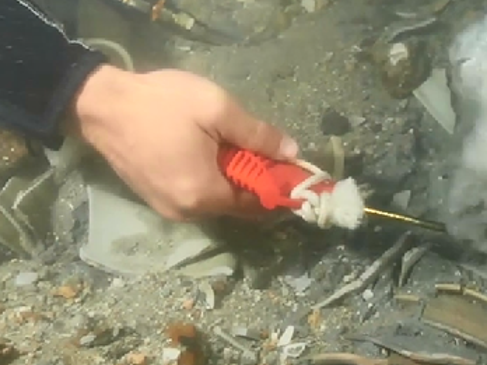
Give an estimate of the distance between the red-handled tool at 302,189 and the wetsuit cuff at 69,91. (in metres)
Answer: Somewhere around 0.159 m.
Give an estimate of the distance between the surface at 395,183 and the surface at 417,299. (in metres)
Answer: Somewhere around 0.102 m.
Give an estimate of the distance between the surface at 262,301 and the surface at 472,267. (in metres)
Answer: Somewhere around 0.140 m.
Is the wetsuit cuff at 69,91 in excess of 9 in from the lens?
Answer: Yes.
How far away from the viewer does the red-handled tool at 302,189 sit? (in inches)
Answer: 17.5 in, roughly.
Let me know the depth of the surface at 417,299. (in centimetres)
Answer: It's about 49.9 cm away.
